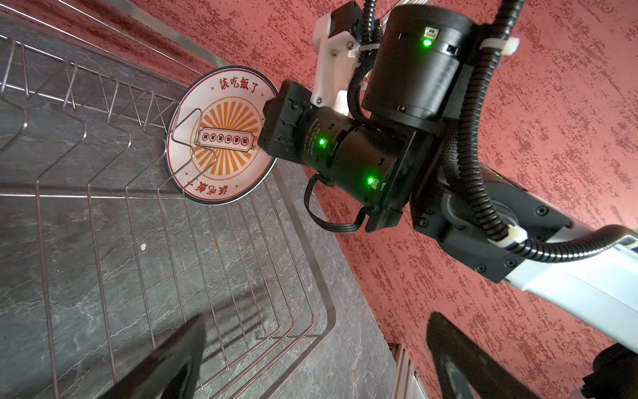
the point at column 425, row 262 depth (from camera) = 23.6 in
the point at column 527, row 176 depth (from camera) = 19.4 in
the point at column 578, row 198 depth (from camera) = 18.0 in
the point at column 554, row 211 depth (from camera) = 5.3 in
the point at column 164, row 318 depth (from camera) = 9.4 in
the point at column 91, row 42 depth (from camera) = 12.6 in
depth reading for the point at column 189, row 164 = 12.0 in
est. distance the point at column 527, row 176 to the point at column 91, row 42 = 32.5 in
